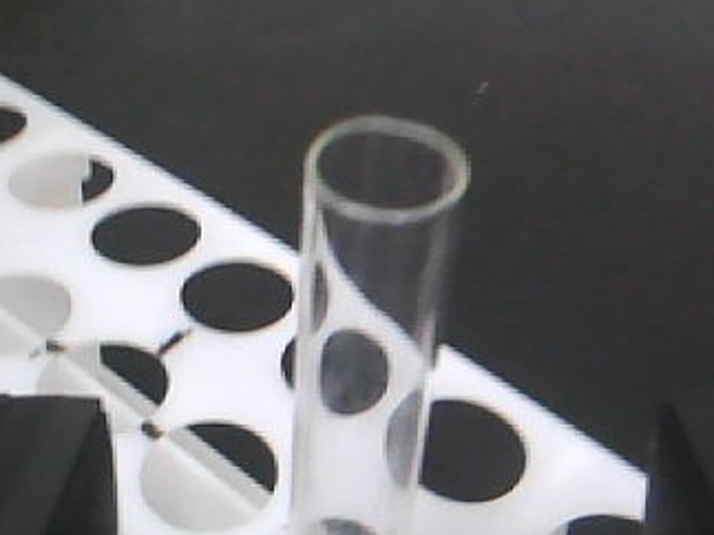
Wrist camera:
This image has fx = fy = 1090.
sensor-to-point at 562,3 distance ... 563 mm.
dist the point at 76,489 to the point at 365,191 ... 52 mm.
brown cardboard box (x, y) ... Can't see any brown cardboard box.
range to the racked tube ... 137 mm.
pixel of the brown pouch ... Not in this picture.
